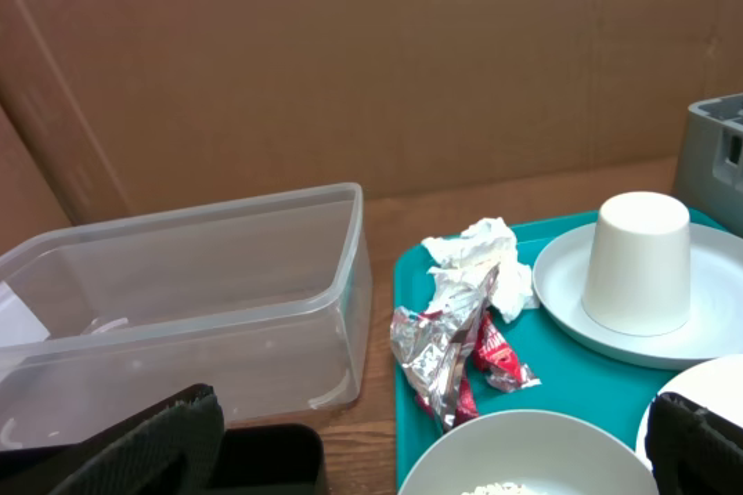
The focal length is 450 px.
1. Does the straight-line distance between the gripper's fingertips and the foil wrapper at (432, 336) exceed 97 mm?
yes
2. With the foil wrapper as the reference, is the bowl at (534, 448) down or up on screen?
down
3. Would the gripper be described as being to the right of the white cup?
no
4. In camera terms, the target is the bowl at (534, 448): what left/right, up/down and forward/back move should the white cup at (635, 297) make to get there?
87 mm left, then 68 mm down, then 80 mm back
